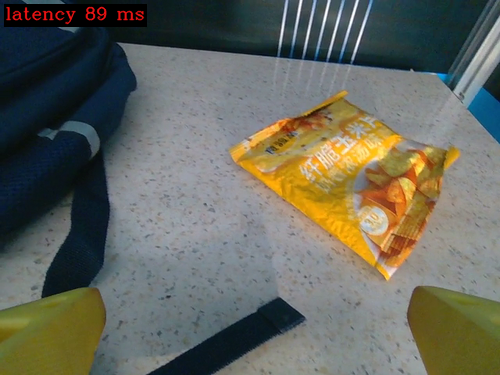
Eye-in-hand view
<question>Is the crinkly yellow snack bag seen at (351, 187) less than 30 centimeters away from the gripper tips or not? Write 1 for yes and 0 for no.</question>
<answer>1</answer>
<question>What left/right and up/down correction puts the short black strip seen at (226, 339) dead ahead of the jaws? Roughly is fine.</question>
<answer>left: 1 centimeter, then down: 7 centimeters</answer>
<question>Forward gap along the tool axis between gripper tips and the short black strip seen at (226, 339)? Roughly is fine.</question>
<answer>4 centimeters</answer>
